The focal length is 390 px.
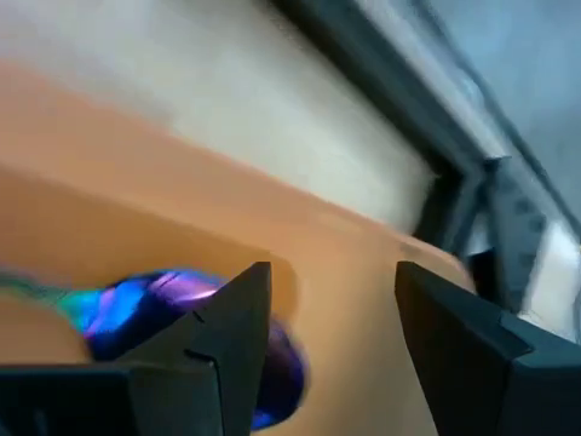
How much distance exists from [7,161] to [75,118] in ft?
0.068

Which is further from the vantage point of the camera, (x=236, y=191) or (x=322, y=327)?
(x=322, y=327)

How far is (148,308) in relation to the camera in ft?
0.409

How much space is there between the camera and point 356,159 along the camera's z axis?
0.556 feet

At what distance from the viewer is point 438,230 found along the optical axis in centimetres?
19.0

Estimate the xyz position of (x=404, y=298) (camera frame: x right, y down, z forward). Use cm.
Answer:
(2.9, 2.1, 10.0)

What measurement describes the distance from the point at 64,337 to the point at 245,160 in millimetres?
79

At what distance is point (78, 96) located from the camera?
115 millimetres

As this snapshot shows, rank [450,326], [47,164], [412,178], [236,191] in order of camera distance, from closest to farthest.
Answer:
[450,326] < [47,164] < [236,191] < [412,178]

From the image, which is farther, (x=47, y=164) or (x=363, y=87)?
(x=363, y=87)

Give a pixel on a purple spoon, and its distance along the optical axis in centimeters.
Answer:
[170, 302], 12.6 centimeters

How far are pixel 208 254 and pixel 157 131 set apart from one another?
44 millimetres

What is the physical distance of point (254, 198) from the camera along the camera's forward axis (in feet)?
0.478

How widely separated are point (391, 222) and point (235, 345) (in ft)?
0.424

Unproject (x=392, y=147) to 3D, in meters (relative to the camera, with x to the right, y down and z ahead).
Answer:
(0.047, -0.033, 0.180)

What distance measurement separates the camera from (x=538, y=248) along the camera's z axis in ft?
0.735

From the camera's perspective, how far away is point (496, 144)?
20.4 cm

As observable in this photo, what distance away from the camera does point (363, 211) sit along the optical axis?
0.173 metres
